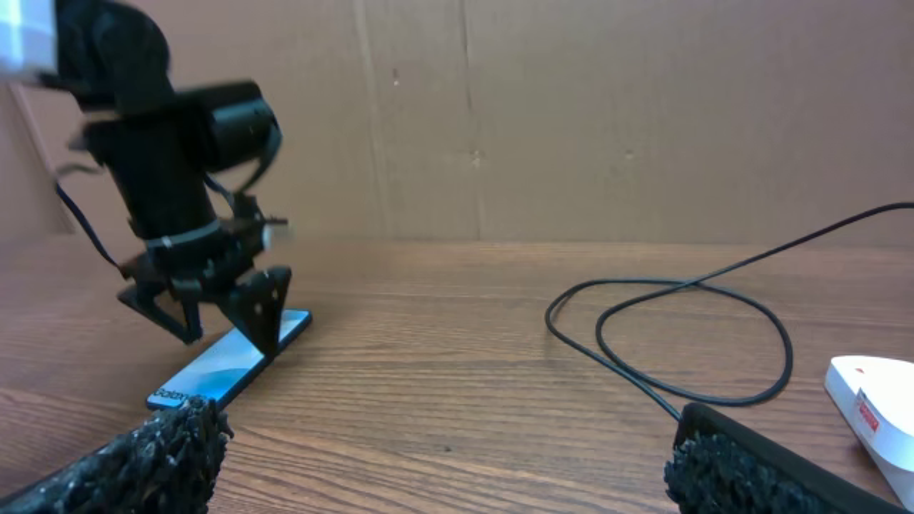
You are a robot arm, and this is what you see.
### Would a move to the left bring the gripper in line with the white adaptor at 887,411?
no

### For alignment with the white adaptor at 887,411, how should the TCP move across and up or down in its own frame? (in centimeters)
23.8 cm to the right, then 11.2 cm down

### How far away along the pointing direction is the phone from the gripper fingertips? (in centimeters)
27.5 cm

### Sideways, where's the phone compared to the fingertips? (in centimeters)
20.9 cm to the left

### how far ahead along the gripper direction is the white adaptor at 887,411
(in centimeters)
12.4 cm

